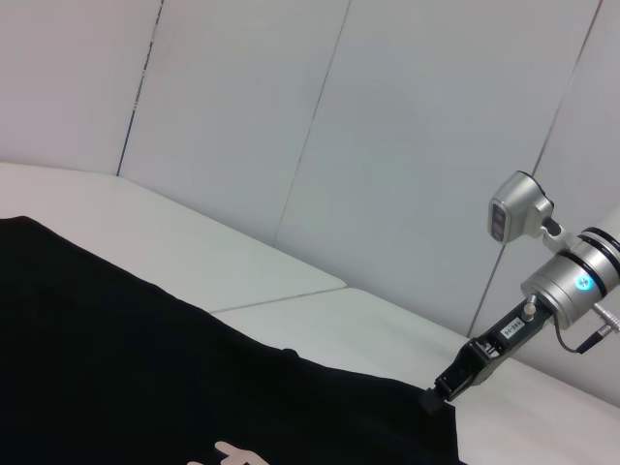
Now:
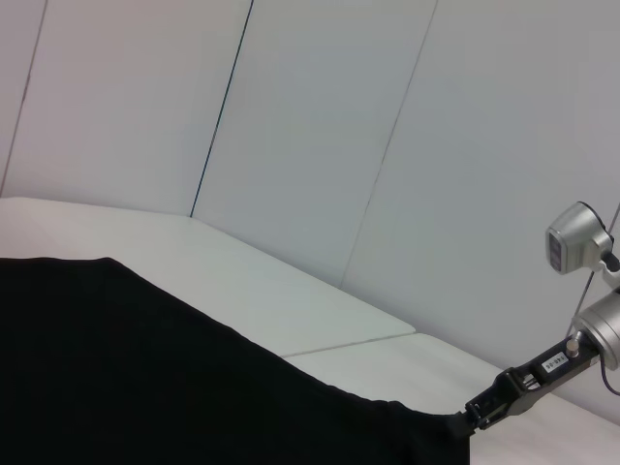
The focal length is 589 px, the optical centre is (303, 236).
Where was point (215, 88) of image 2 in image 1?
[139, 39]
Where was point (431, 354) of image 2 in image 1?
[361, 306]
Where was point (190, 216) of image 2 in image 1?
[117, 175]
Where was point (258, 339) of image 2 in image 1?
[186, 296]
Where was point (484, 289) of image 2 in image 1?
[412, 243]
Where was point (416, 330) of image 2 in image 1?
[346, 285]
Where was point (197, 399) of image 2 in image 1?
[118, 356]
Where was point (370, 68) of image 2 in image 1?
[300, 20]
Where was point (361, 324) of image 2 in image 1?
[293, 279]
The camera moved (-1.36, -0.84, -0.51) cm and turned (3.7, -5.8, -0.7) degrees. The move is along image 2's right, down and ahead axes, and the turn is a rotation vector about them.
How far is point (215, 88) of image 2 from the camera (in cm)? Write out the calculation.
In image 1: (139, 39)
Lens distortion: small
Corrected for the turn = (139, 39) rotated by (-3.7, 5.8, 0.7) degrees = (206, 83)
Disparity in x = 206 - 215 = -9 px, too small to triangulate
Depth ≈ 115.6 cm
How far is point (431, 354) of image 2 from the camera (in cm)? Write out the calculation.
In image 1: (361, 306)
Lens distortion: small
Corrected for the turn = (361, 306) rotated by (-3.7, 5.8, 0.7) degrees = (422, 347)
Disparity in x = 422 - 431 = -9 px, too small to triangulate
Depth ≈ 84.1 cm
